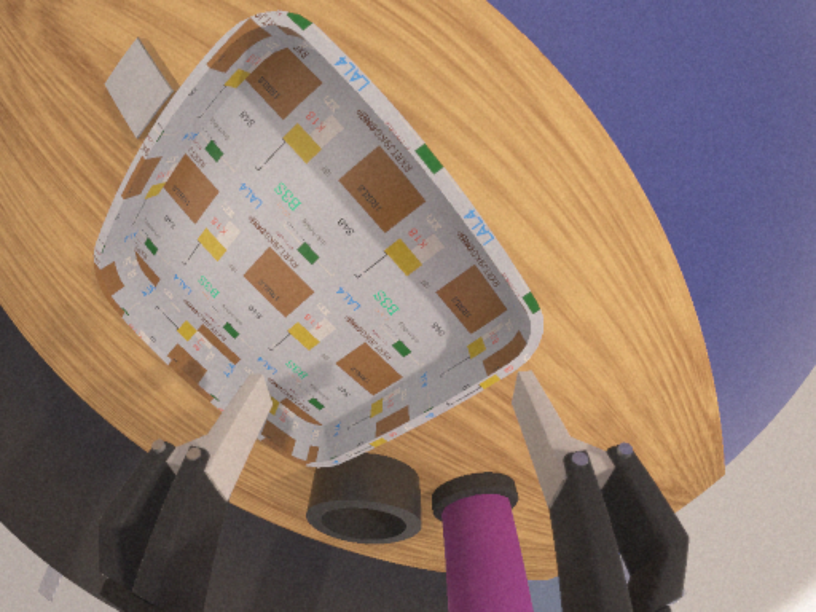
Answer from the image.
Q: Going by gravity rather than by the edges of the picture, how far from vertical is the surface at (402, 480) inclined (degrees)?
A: 0
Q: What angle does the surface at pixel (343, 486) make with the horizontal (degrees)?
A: 90
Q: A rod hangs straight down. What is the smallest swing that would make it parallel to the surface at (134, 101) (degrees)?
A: 90
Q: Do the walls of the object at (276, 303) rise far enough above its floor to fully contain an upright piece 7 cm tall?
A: No
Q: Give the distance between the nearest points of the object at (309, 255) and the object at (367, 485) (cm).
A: 4
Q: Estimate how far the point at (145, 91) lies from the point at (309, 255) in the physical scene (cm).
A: 14
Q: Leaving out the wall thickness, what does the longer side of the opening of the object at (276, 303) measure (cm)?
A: 20
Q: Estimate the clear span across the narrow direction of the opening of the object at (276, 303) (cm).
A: 18
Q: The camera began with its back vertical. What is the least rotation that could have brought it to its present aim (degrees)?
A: 62
